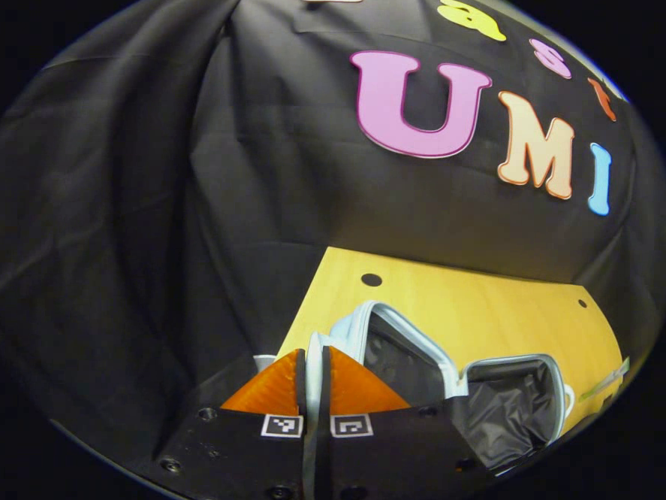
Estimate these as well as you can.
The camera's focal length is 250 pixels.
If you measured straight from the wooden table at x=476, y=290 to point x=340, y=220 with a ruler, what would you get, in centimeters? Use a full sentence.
Going straight from the wooden table at x=476, y=290 to point x=340, y=220 covers 43.8 cm.

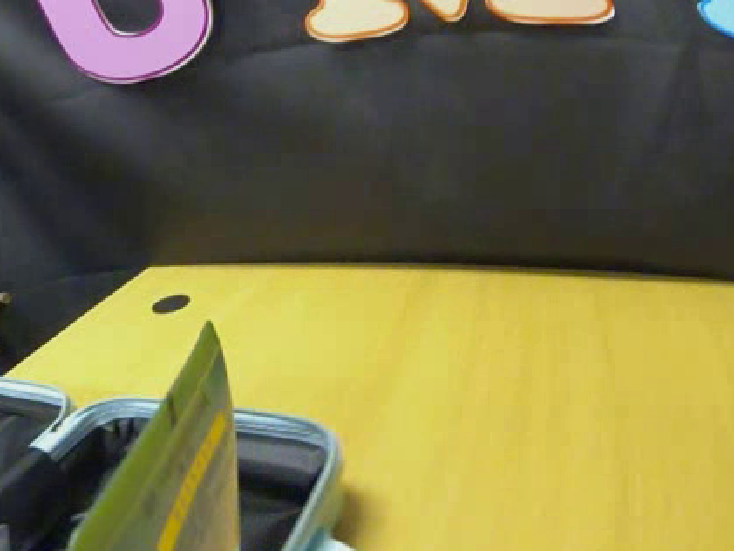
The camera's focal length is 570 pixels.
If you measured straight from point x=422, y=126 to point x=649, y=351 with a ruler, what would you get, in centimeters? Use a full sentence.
Going straight from point x=422, y=126 to point x=649, y=351 covers 39.1 cm.

